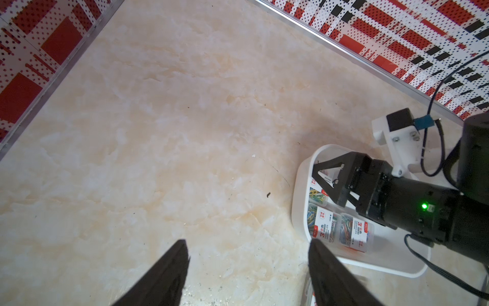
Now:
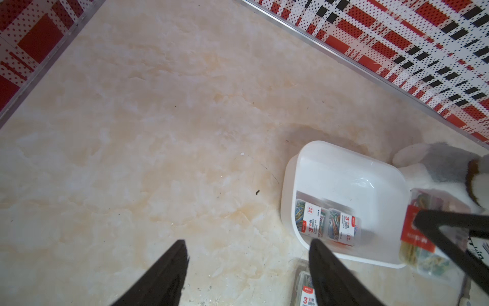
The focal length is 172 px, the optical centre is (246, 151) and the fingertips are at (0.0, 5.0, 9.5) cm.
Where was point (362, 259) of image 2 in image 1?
[374, 267]
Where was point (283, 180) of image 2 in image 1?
[295, 183]
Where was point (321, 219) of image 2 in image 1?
[332, 224]
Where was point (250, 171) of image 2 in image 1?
[261, 174]
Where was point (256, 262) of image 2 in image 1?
[266, 264]
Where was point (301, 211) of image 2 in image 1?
[313, 215]
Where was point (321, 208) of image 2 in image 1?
[333, 213]
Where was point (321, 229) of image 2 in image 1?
[332, 234]
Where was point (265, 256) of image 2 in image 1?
[275, 259]
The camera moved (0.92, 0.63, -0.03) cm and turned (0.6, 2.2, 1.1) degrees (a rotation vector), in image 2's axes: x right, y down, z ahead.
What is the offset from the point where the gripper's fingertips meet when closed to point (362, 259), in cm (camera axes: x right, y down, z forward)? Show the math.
In image 1: (374, 267)
Lens distortion: small
Without the rotation = (374, 267) rotated by (-0.6, -2.2, -1.1) degrees = (367, 264)
Shift in x = 367 − 362 = 5 px, too small to triangulate
Estimated depth ≈ 26.4 cm
Right of the camera ≈ 17.8 cm
Down from the camera ≈ 15.6 cm
From the fingertips = (right, down, depth) − fingertips = (17.8, 15.6, 26.4) − (0.0, 5.0, 9.5) = (17.8, 10.6, 16.9) cm
Would closing now pinch that exact spot? no
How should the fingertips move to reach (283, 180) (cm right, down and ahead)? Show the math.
In image 1: (295, 183)
Lens distortion: small
Without the rotation = (295, 183) rotated by (-0.6, -2.2, -1.1) degrees = (289, 184)
Shift in x = 289 − 283 = 6 px, too small to triangulate
Estimated depth ≈ 32.1 cm
Right of the camera ≈ 6.9 cm
Down from the camera ≈ 5.0 cm
From the fingertips = (right, down, depth) − fingertips = (6.9, 5.0, 32.1) − (0.0, 5.0, 9.5) = (6.9, 0.0, 22.6) cm
Would closing now pinch that exact spot? no
